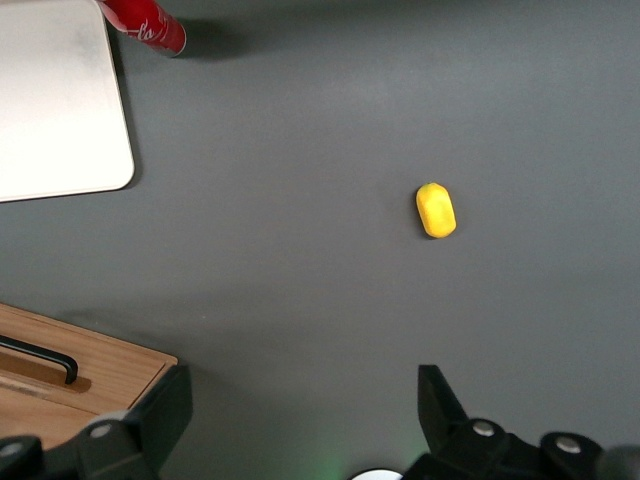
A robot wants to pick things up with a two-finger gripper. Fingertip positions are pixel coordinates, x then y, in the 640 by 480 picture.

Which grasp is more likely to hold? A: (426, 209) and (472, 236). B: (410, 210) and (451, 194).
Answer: B

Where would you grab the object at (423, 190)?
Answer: [[412, 216], [454, 203]]

